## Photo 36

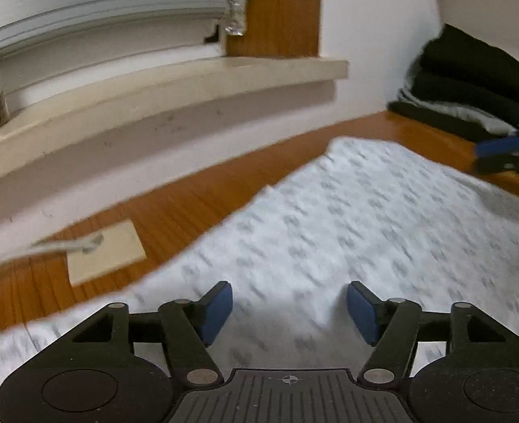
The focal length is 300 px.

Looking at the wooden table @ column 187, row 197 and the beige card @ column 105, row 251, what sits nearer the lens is the beige card.
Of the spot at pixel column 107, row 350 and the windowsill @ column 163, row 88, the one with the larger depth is the windowsill @ column 163, row 88.
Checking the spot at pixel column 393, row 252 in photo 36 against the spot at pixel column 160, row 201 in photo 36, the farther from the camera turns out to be the spot at pixel column 160, row 201 in photo 36.
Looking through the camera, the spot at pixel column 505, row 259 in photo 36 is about 17.3 cm away.
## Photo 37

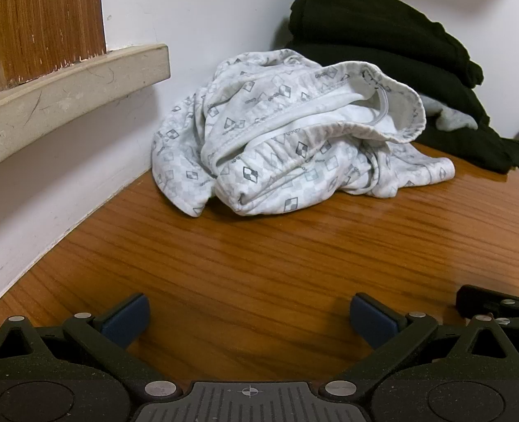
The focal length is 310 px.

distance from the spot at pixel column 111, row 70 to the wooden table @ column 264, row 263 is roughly 14.8 cm
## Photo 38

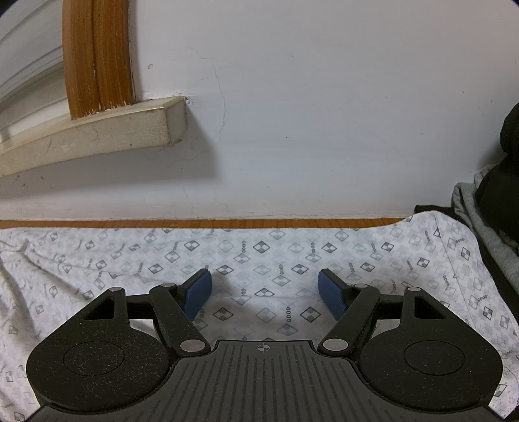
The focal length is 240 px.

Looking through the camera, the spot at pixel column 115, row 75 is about 13.4 cm away.
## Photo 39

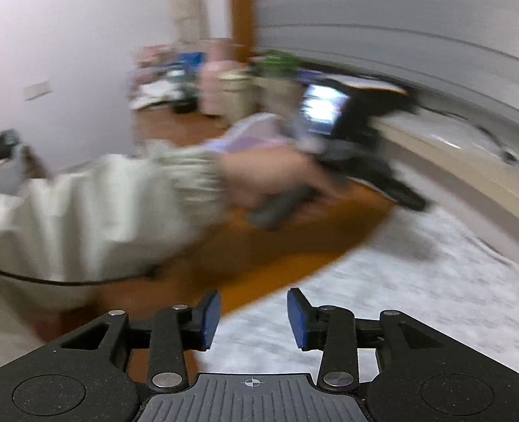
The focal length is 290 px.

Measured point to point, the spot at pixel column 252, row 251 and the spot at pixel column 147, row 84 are 133.2 cm apart.
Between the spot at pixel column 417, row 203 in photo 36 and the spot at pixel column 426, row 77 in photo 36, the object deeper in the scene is the spot at pixel column 426, row 77 in photo 36.
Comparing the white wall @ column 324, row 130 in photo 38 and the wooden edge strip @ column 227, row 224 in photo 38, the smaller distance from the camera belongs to the white wall.
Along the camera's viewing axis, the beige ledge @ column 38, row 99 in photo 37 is 11.8 cm out.
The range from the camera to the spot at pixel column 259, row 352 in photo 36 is 13.4 cm.
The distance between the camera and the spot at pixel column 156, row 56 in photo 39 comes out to 141.6 cm.
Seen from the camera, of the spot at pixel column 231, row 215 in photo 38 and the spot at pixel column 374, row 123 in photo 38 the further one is the spot at pixel column 231, row 215 in photo 38.
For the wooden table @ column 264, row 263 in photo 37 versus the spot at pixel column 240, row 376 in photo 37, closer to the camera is the spot at pixel column 240, row 376 in photo 37.
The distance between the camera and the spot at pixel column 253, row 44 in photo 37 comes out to 38.6 cm.
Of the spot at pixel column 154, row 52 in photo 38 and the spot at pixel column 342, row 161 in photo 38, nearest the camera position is the spot at pixel column 154, row 52 in photo 38.
